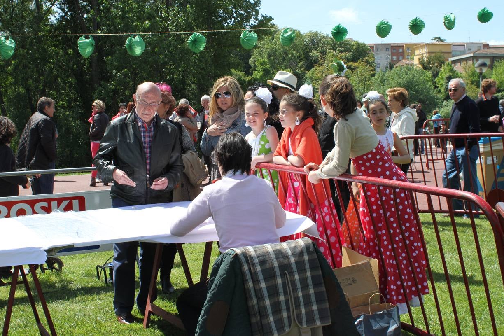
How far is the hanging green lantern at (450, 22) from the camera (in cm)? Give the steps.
Edges: (449, 13), (449, 30)
Physical size ≈ 36.0 cm
Apparent size = 30 − 13 = 17 px
Focal length ≈ 480 px
Distance from the camera = focal length × physical size / apparent size = 480 × 36.0 / 17 = 1016.5 cm
